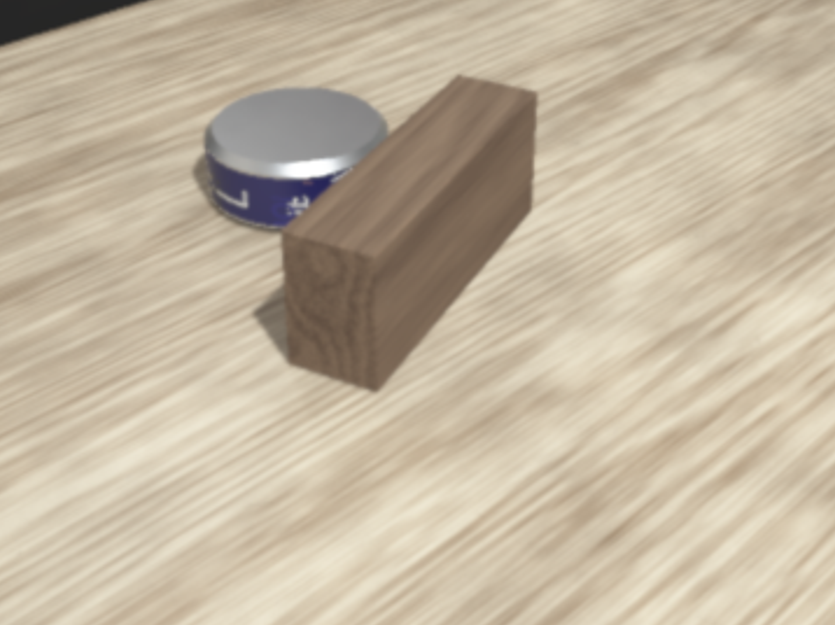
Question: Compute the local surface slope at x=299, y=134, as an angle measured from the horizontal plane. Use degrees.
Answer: 0

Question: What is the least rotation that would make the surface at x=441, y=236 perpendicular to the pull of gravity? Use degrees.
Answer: 90

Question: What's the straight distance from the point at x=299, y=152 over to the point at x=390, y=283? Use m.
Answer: 0.123

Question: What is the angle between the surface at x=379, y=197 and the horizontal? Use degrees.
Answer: 0

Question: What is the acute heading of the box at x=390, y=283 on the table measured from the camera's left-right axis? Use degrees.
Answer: 63

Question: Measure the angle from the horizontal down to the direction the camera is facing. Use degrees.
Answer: 35

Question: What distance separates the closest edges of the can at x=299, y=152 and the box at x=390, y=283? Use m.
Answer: 0.025

